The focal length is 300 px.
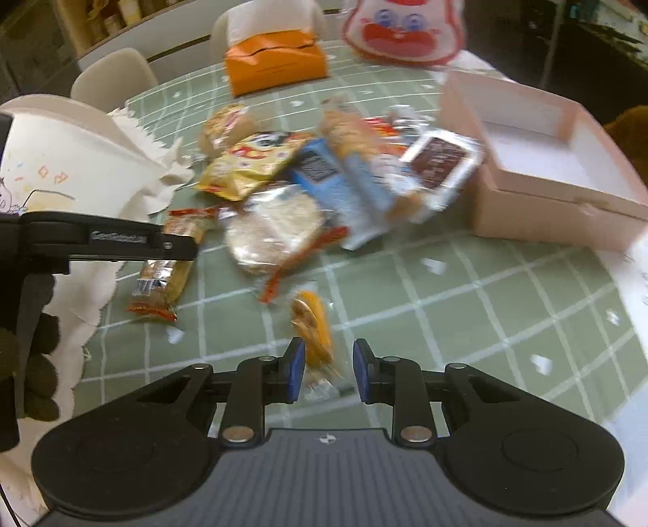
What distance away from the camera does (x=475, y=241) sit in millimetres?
224

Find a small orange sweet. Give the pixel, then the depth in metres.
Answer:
[314,328], 0.184 metres

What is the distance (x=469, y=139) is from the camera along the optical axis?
207mm

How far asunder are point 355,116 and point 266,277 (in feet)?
0.553

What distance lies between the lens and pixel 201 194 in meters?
0.284

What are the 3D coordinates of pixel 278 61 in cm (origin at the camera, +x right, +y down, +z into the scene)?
(-7.3, -31.9, 37.2)

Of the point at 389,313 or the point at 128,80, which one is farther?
the point at 128,80

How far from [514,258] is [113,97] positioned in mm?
1377

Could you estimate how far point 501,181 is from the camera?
178 mm

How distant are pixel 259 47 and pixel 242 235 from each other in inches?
13.55

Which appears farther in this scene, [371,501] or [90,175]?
[90,175]

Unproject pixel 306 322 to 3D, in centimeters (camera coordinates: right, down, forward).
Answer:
(-1.3, 3.1, 18.8)

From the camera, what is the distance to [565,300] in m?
0.187

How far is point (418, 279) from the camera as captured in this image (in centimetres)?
21.2

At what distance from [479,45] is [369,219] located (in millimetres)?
2594

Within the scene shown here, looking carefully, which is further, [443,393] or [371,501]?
[443,393]

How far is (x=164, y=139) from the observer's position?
14.44 inches

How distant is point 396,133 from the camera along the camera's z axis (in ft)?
0.972
